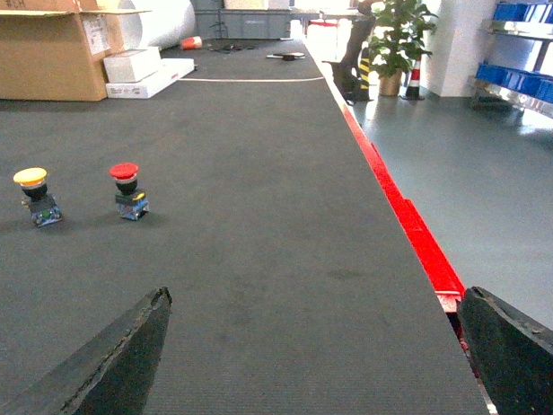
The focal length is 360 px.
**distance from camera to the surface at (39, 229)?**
0.514 meters.

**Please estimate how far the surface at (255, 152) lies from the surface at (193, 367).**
0.541 meters.

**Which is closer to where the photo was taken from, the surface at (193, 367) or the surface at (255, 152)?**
The surface at (193, 367).

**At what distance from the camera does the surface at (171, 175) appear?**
0.683 meters.

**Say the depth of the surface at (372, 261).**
0.457 meters.

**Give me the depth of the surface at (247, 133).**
0.900 meters.

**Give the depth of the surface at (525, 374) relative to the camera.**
0.075 meters.

